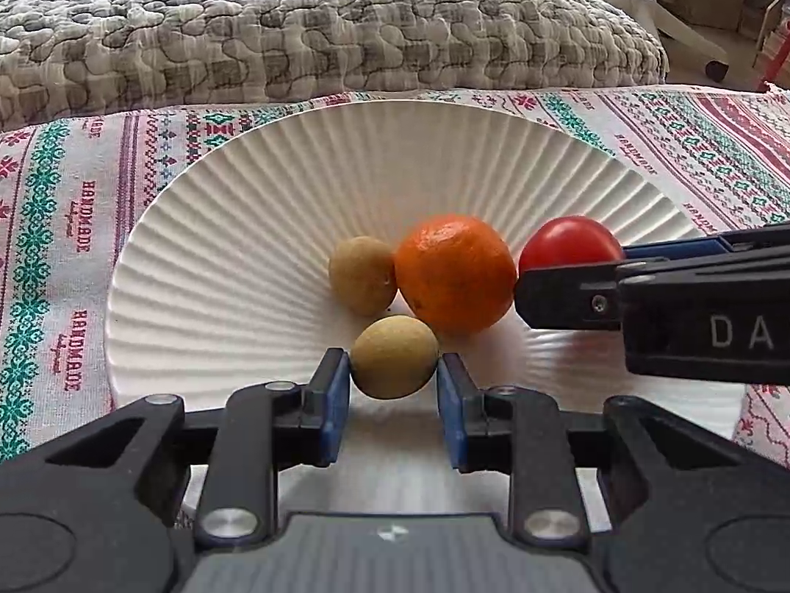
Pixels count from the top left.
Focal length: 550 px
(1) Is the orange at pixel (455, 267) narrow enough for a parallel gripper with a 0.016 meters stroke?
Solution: no
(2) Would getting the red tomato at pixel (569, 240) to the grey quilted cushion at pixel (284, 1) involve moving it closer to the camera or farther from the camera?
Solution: farther
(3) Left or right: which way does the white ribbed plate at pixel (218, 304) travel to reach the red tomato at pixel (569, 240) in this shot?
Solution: right
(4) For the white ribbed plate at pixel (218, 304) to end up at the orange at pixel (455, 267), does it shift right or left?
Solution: right
